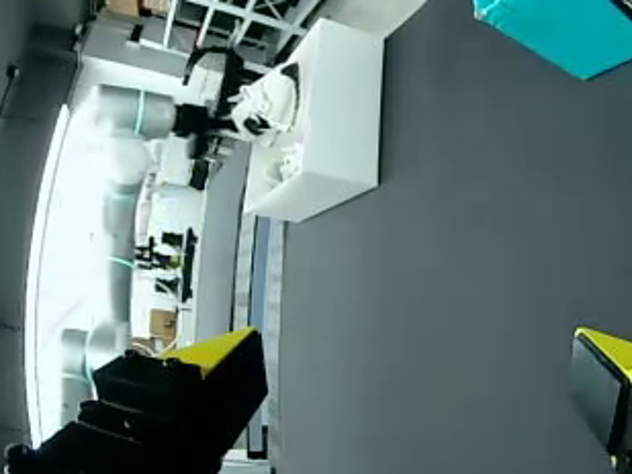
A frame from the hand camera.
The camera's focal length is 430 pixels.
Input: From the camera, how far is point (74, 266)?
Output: 158.9 inches.
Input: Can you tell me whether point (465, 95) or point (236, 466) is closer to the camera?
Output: Point (465, 95).
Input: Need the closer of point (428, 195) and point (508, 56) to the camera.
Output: Point (508, 56).
